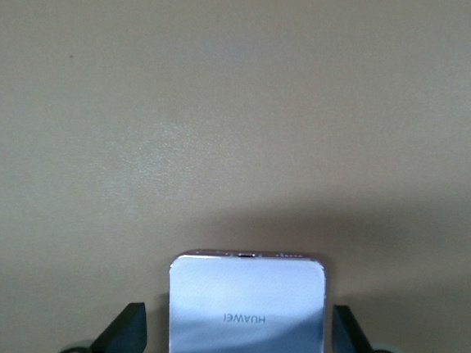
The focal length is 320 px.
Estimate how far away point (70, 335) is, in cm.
16.9
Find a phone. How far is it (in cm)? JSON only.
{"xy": [247, 310], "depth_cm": 15.2}
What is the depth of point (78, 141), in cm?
16.9
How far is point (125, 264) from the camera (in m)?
0.168
